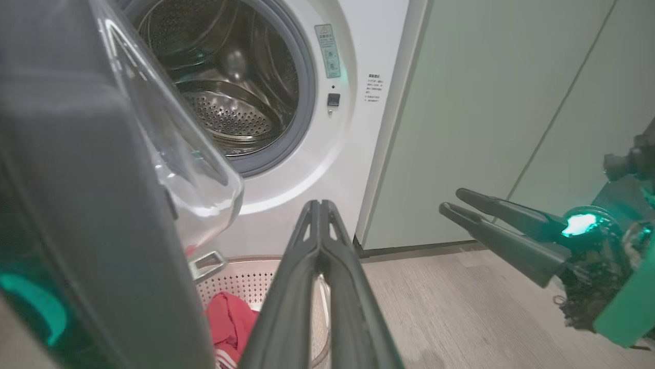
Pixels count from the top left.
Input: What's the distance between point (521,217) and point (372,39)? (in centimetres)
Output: Roughly 33.2 cm in a straight line.
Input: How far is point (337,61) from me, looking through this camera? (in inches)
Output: 16.6 in, roughly.
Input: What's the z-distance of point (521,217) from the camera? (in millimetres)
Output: Estimated at 206 mm.
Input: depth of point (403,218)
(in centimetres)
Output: Approximately 66.6 cm.
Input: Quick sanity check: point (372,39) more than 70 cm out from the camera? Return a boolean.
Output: false
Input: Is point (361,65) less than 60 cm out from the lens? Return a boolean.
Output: true
